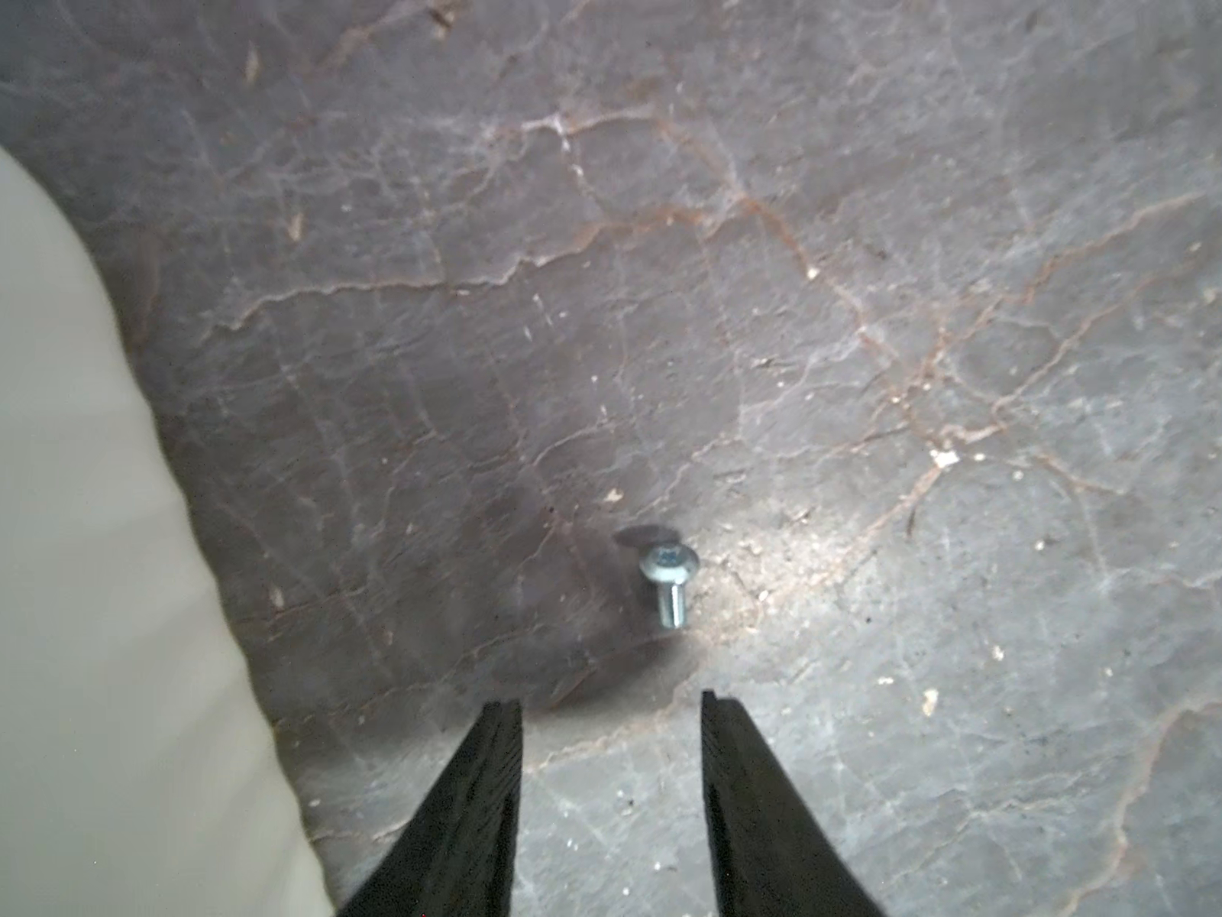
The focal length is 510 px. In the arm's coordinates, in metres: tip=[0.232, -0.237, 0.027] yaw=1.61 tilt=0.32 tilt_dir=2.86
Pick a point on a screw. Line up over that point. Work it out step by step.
Screw: at (670, 581)
Where the gripper would land: (595, 681)
Offset right in the picture ≈ 0.017 m
Offset up in the picture ≈ 0.021 m
Picture right, in the arm's axes = (cos(yaw), sin(yaw)) = (cos(1.61), sin(1.61)) = (-0.039, 0.999)
Picture up, in the arm's axes = (-sin(yaw), cos(yaw)) = (-0.999, -0.039)
Move = offset right × picture right + offset up × picture up = 0.017 × (-0.039, 0.999) + 0.021 × (-0.999, -0.039) = (-0.022, 0.016) m
New position = tip + move = (0.232, -0.237) + (-0.022, 0.016) = (0.210, -0.221) m
Distance to move = √((-0.022)² + 0.016²) = 0.027 m
Lined up to begin with (within 0.02 m)? 0.027 ≥ 0.02, so no
